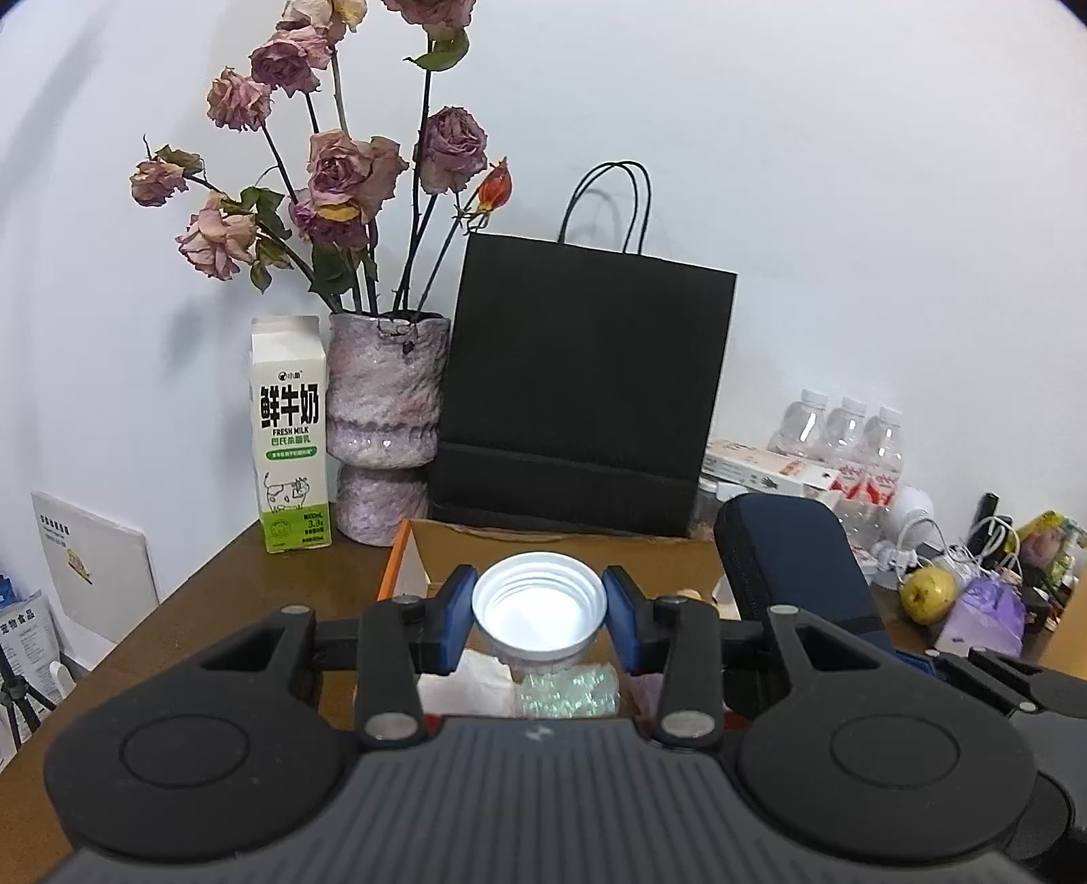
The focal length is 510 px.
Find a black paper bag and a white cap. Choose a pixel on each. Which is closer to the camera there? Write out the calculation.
Black paper bag: at (585, 388), depth ≈ 45.8 cm
White cap: at (539, 607), depth ≈ 13.1 cm
Comparison: 13.1 < 45.8
Closer to the camera: white cap
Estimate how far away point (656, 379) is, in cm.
44.8
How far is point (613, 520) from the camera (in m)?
0.488
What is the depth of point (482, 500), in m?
0.490
